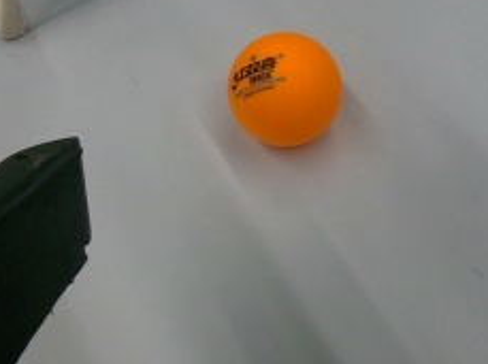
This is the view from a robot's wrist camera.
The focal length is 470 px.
[request] Check whether the width of the orange ball seen at x=284, y=81 is under 2 cm.
[reply] No.
